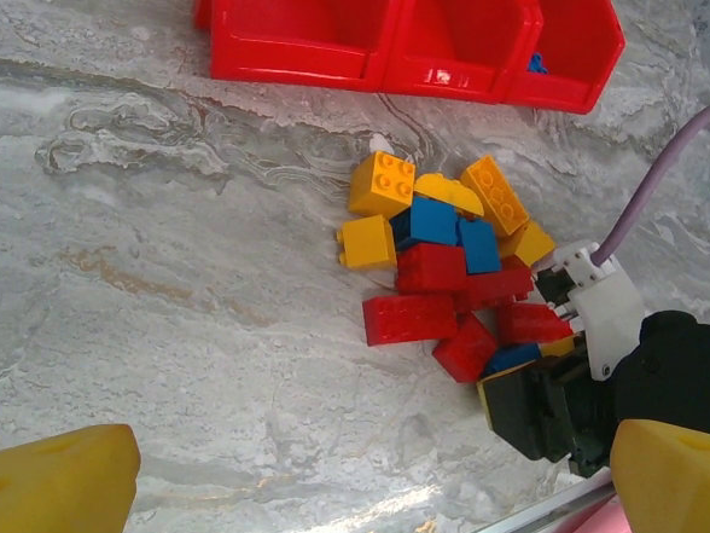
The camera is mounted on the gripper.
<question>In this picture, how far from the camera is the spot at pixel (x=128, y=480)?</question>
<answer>91mm</answer>
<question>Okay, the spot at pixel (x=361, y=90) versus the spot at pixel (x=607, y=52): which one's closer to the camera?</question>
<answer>The spot at pixel (x=361, y=90)</answer>
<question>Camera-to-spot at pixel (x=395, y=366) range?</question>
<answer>331mm</answer>
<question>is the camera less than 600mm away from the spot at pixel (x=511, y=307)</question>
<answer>Yes</answer>
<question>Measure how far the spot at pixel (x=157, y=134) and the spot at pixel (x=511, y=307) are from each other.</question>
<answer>280mm</answer>
